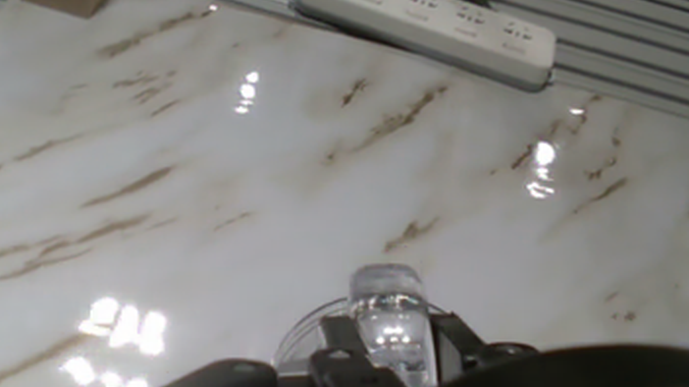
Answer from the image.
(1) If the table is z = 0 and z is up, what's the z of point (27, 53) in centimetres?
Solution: 0.0 cm.
